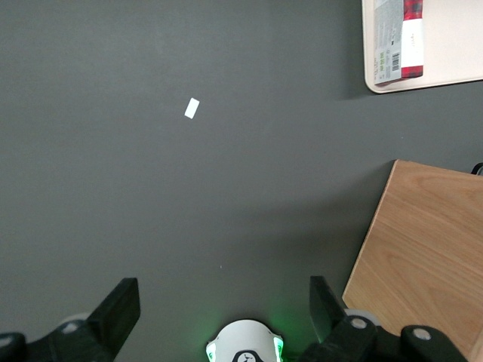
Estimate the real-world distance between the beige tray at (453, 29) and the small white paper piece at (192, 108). About 546 millimeters
